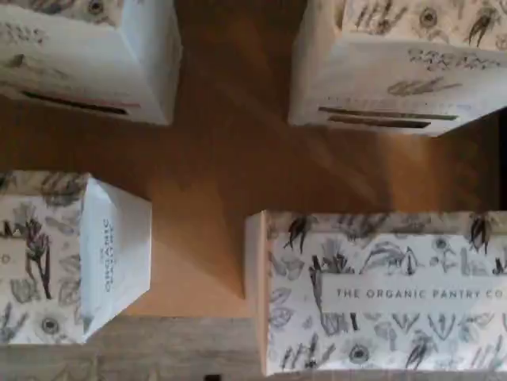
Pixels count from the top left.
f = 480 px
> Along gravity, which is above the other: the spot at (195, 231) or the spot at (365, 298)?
spot at (365, 298)
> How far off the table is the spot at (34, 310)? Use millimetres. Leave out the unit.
184
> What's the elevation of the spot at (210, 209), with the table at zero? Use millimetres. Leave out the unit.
0
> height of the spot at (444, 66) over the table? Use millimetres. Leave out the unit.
145
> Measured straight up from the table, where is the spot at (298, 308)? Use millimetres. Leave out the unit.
186
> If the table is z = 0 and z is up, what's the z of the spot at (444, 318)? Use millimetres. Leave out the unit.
187
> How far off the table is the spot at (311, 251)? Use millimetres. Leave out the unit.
186
